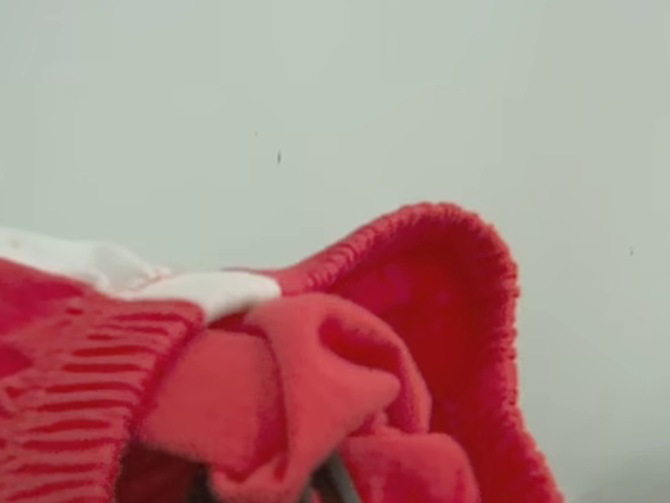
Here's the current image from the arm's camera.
Which is further into the scene, pixel (x=279, y=108) or pixel (x=629, y=18)? -> pixel (x=629, y=18)
Say the depth of pixel (x=405, y=71). -> 0.719 meters
What's the depth of pixel (x=598, y=213) in this frame? -> 0.944 meters
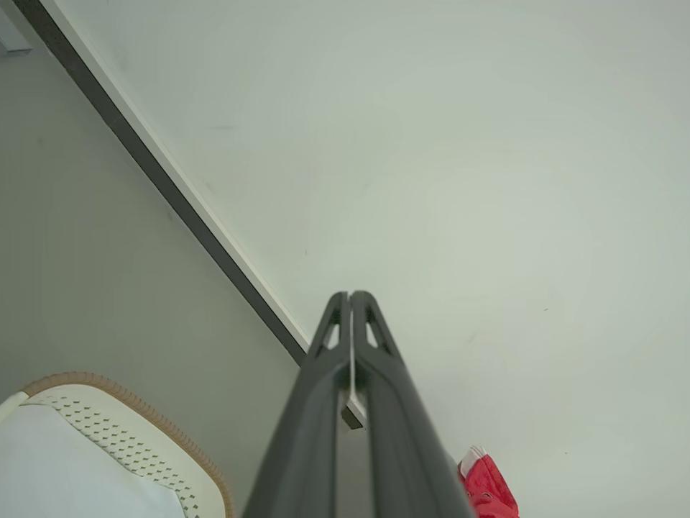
Which is further into the scene, pixel (x=395, y=106) or pixel (x=281, y=219)? -> pixel (x=281, y=219)
Say the depth of pixel (x=226, y=122). -> 0.602 meters
What's the depth of pixel (x=108, y=442) in this frame? -> 0.351 meters
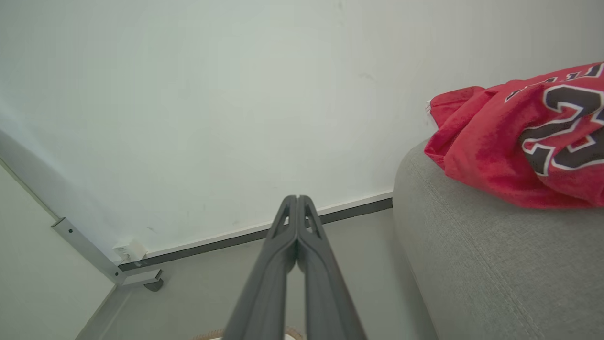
Say the depth of pixel (x=59, y=125). -> 0.691 meters
What's the depth of pixel (x=62, y=304) in this frame? -> 0.624 meters
